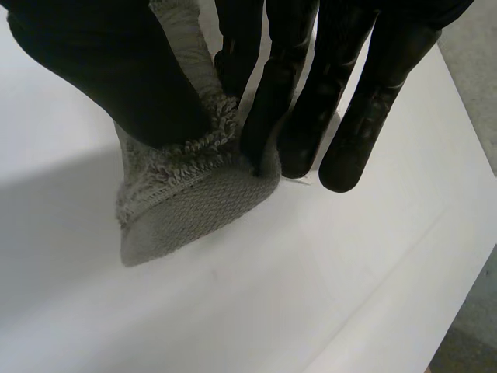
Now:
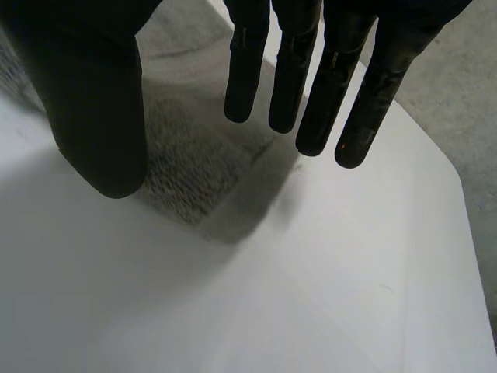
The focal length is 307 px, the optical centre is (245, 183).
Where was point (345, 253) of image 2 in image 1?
[349, 243]
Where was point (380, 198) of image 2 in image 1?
[398, 217]
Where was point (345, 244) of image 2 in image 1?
[352, 238]
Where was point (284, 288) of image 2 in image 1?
[302, 247]
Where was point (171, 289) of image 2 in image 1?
[248, 226]
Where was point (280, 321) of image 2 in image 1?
[294, 261]
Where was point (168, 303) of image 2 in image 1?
[246, 232]
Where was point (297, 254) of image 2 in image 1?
[317, 233]
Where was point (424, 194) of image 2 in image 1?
[447, 226]
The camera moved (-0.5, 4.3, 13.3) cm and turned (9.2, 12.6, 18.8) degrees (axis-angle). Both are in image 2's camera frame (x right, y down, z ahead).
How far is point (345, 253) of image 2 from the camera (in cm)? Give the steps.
In image 1: (349, 243)
Lens distortion: small
Without the rotation = (349, 243) rotated by (-9.2, -12.6, -18.8) degrees = (302, 265)
Parallax in x = 302 − 345 = -43 px
Pixels from centre = 302 − 245 = 57 px
Depth = (focal length × move right − pixels from centre × move ahead) ÷ parallax = (307 × (-0.5) − 57 × 13.3) ÷ (-43) = (-153.5 − 758.1) ÷ (-43) = -911.6 ÷ (-43) = 21.2 cm
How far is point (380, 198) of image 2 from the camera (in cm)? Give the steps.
In image 1: (398, 217)
Lens distortion: small
Without the rotation = (398, 217) rotated by (-9.2, -12.6, -18.8) degrees = (334, 225)
Parallax in x = 334 − 380 = -46 px
Pixels from centre = 334 − 245 = 89 px
Depth = (focal length × move right − pixels from centre × move ahead) ÷ parallax = (307 × (-0.5) − 89 × 13.3) ÷ (-46) = (-153.5 − 1183.7) ÷ (-46) = -1337.2 ÷ (-46) = 29.1 cm
